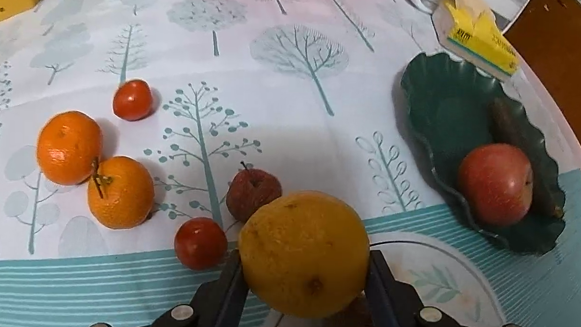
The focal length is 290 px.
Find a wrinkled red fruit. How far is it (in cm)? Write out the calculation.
Position in the image: (254, 188)
Edge pixels: (227, 207), (272, 175)
Span in the image = sqrt((272 - 227)^2 + (207 - 175)^2) = 55 px
Actual span: about 3.0 cm
Depth = focal length * actual span / span in the image = 290 * 3.0 / 55 = 15.8 cm
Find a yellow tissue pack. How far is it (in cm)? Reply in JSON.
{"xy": [464, 22], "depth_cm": 32.9}
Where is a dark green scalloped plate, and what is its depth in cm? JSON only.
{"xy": [448, 96], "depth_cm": 28.4}
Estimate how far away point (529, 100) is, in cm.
39.3
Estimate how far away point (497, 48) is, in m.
0.335
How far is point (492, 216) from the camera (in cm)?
17.9
